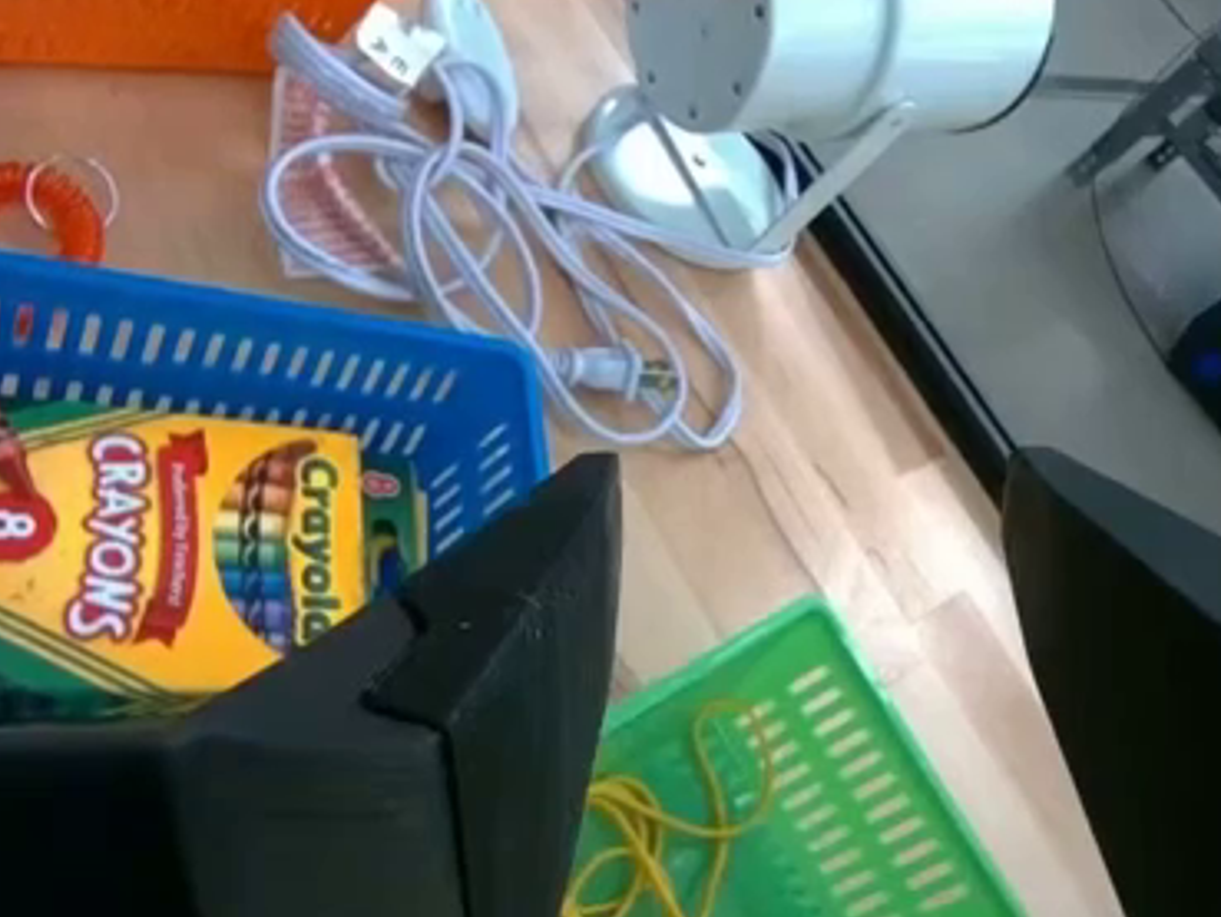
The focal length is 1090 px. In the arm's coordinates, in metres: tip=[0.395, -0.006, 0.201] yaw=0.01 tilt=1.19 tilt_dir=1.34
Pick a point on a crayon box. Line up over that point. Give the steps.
Crayon box: pixel (114, 551)
Going straight down, the gripper lands: below the picture
Gap right in the picture ≈ -0.073 m
Gap up in the picture ≈ 0.069 m
Picture right, in the arm's axes = (cos(yaw), sin(yaw)) = (cos(0.01), sin(0.01)) = (1.000, 0.010)
Picture up, in the arm's axes = (-sin(yaw), cos(yaw)) = (-0.010, 1.000)
Move = gap right × picture right + gap up × picture up = -0.073 × (1.000, 0.010) + 0.069 × (-0.010, 1.000) = (-0.074, 0.068) m
Goal = tip + move = (0.395, -0.006) + (-0.074, 0.068) = (0.321, 0.062) m
Length of the move = √((-0.074)² + 0.068²) = 0.100 m
Lined up before the move (within 0.02 m)? 0.100 ≥ 0.02, so no
